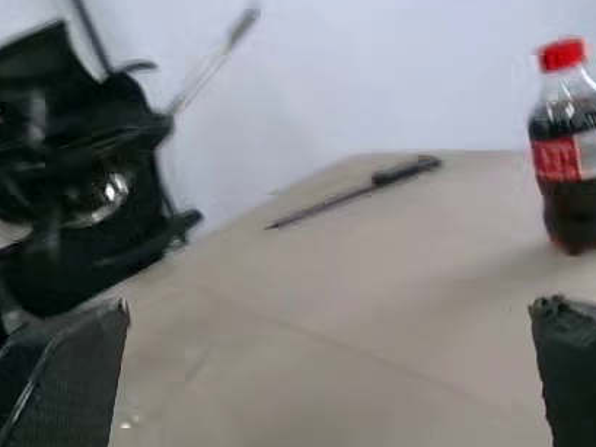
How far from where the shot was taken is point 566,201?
43.3cm

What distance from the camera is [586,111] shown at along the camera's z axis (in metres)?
0.41

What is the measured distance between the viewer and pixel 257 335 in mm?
488

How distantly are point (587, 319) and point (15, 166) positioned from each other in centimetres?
31.3

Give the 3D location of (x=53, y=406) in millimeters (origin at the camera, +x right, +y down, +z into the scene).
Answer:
(-30, 22, 67)

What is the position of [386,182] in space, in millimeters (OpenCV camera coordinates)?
(114, -52, 756)

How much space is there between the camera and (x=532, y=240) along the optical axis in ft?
1.61

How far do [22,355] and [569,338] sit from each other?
0.08 m

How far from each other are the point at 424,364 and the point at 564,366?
0.31 meters

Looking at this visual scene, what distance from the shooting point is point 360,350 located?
421 mm

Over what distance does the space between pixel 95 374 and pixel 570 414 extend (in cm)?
7.0

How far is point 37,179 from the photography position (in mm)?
319

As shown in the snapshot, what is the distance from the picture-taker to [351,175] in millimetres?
841

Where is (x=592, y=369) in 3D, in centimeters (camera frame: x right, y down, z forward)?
(4.0, 2.0, 7.9)

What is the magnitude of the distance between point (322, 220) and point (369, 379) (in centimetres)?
35.7

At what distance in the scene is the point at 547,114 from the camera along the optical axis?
42.2 cm

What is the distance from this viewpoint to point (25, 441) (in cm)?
6.0
